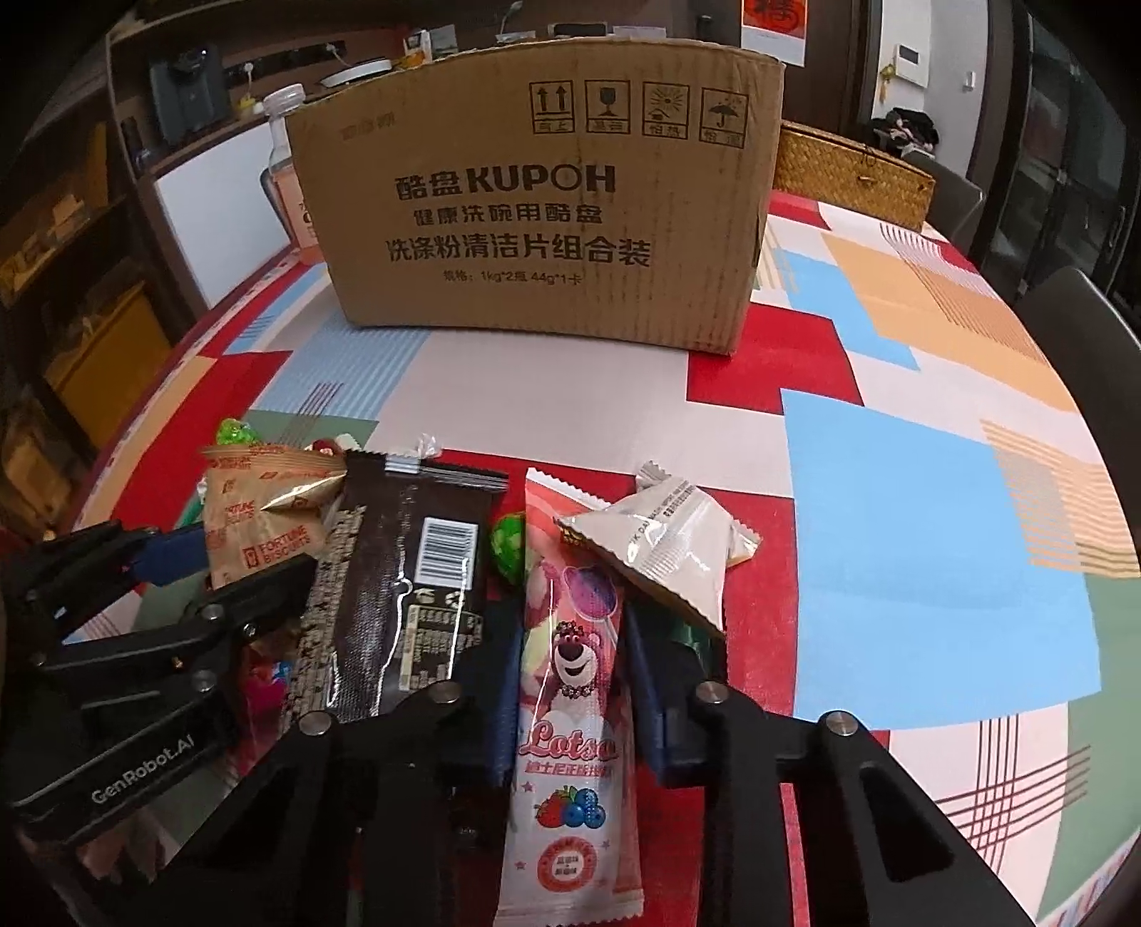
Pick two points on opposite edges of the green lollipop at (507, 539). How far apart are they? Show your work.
Real size ≈ 2.0 cm
Opposite edges: (507, 515), (507, 580)
Size in pixels = 580 - 515 = 65 px
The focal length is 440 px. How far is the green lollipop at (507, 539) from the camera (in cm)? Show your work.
Depth = focal length * real size / size in pixels = 440 * 2.0 / 65 = 13.5 cm
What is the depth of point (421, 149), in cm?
14.0
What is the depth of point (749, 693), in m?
0.120
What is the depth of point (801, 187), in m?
0.391
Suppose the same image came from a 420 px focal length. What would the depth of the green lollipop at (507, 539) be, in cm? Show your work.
Depth = focal length * real size / size in pixels = 420 * 2.0 / 65 = 12.9 cm
